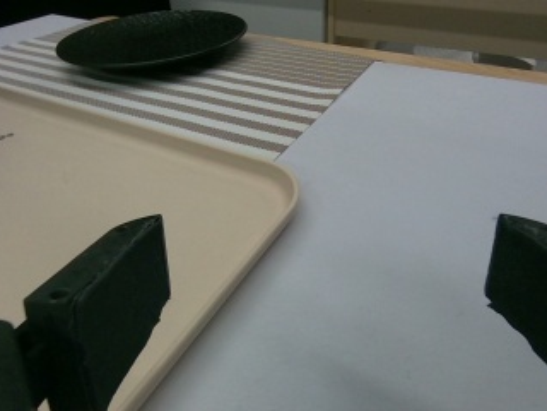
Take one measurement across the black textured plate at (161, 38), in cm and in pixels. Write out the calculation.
Real span ~ 20.1 cm
Edges: (57, 53), (246, 26)
Apparent span = sqrt((246 - 57)**2 + (53 - 26)**2) = 191 px
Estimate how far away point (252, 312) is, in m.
0.161
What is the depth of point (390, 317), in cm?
15.8
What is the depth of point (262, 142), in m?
0.269
